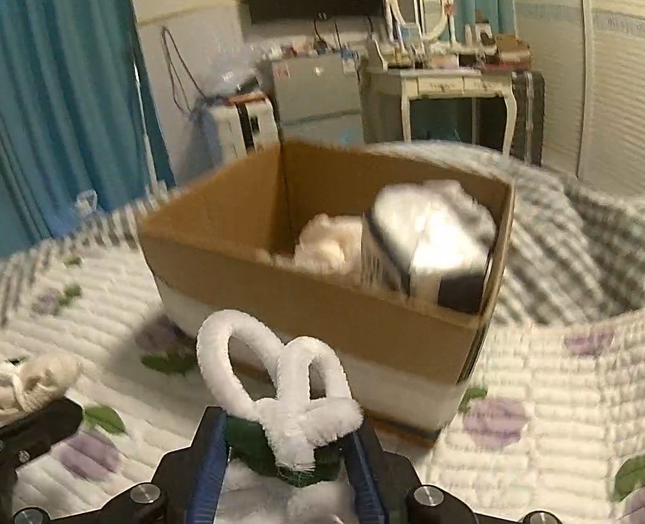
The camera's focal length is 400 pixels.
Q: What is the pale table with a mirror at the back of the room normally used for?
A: It is normally used for sitting at while doing make-up or hair.
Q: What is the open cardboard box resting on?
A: A white floral quilt
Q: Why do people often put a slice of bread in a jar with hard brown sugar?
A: The sugar takes up moisture from the bread and becomes soft again.
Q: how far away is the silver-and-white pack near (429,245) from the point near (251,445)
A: 12.9 cm.
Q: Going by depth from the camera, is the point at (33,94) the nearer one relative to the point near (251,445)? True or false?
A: False.
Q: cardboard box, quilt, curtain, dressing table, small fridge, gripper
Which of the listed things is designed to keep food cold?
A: Fridge
